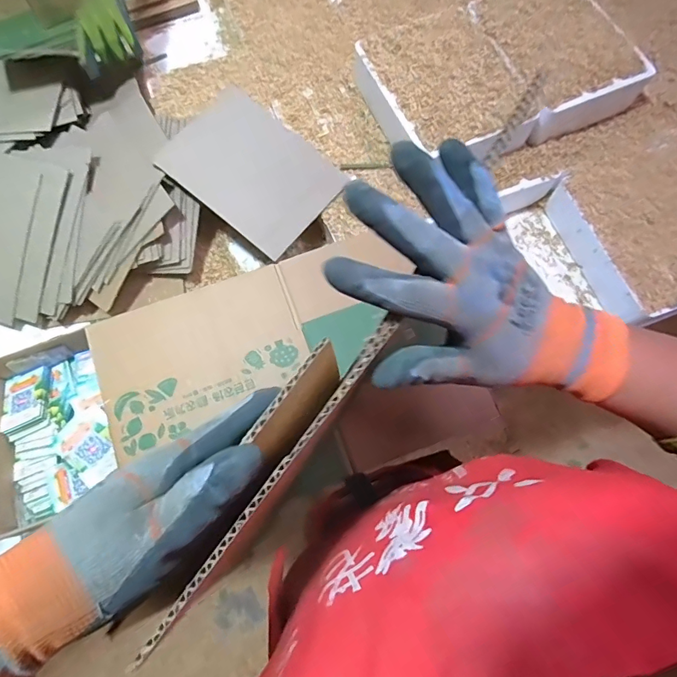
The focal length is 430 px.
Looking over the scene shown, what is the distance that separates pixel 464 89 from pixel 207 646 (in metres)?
1.396

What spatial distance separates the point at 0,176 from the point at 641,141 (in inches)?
39.65

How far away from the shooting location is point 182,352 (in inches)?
20.55

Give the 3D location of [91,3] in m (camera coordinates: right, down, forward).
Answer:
(-0.369, -0.500, 0.631)

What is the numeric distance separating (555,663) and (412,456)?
13.27 inches

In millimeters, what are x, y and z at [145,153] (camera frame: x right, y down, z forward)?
(-280, -269, 621)

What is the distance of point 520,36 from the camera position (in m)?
0.644

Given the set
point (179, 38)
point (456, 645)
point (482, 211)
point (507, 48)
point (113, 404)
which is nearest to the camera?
point (456, 645)

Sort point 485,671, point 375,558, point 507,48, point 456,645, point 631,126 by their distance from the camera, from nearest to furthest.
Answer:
1. point 485,671
2. point 456,645
3. point 375,558
4. point 507,48
5. point 631,126

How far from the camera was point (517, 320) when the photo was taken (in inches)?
9.95

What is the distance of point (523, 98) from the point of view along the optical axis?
0.293 meters

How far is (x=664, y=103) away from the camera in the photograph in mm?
708

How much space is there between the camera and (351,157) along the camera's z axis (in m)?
0.678

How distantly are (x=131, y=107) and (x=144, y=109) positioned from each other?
26 mm

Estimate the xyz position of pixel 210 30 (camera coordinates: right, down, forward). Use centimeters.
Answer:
(-25.8, -62.2, 86.1)

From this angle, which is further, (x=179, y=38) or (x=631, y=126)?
(x=179, y=38)

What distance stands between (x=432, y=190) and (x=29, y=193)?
0.679m

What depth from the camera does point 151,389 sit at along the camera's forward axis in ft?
1.667

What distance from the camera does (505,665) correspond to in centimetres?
16.4

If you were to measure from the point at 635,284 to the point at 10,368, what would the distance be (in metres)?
0.873

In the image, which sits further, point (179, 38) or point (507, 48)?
point (179, 38)

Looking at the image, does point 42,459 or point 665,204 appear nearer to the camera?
point 42,459

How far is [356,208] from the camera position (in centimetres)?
22.8
